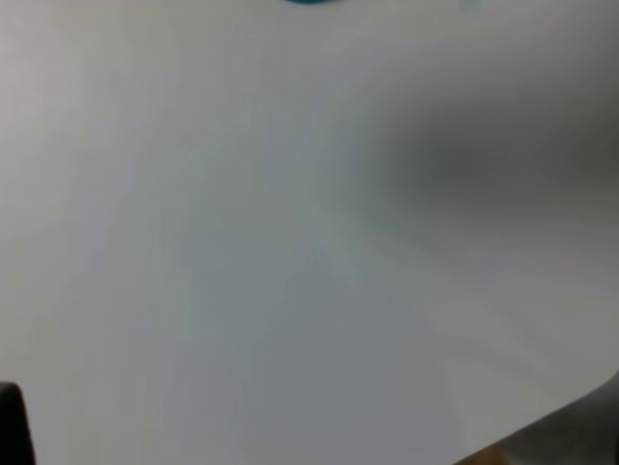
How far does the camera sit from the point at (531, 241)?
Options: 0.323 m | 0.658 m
0.323 m
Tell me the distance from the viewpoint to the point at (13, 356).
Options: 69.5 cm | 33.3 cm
33.3 cm
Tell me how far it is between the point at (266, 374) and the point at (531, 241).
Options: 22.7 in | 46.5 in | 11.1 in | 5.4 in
5.4 in
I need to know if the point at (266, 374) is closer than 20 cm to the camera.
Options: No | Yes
No
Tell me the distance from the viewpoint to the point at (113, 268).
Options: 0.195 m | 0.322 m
0.322 m
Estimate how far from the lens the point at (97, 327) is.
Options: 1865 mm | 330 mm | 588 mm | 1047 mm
330 mm
